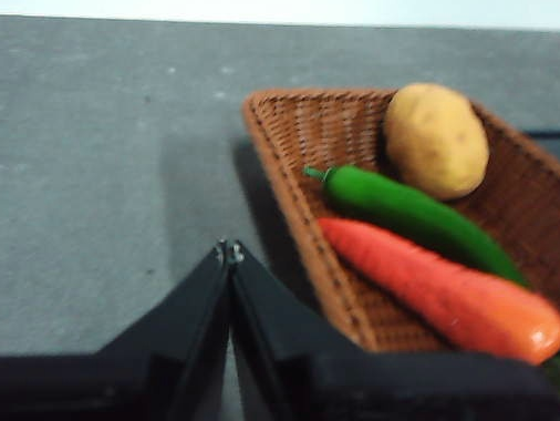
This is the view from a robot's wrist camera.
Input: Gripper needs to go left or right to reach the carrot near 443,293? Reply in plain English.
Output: Relative to the gripper, the carrot near 443,293 is on the right.
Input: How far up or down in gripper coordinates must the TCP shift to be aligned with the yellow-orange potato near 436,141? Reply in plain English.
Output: For the arm to point straight at the yellow-orange potato near 436,141, its up/down shift in the gripper's frame is 3.9 cm down.
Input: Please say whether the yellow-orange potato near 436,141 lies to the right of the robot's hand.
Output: Yes.
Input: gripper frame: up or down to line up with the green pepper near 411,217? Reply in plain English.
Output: To aim directly at the green pepper near 411,217, the end effector must shift, in its own frame, down.
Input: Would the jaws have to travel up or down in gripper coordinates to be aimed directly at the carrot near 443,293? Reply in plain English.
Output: For pointing at the carrot near 443,293, the required vertical shift in the gripper's frame is down.
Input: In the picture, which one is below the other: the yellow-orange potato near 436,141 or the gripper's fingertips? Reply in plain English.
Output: In the picture, the gripper's fingertips are below the yellow-orange potato near 436,141.
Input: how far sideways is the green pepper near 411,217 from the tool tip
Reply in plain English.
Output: The left/right gap between the gripper fingers and the green pepper near 411,217 measures 11.2 cm to the right.
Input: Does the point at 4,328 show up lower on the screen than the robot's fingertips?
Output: Yes.
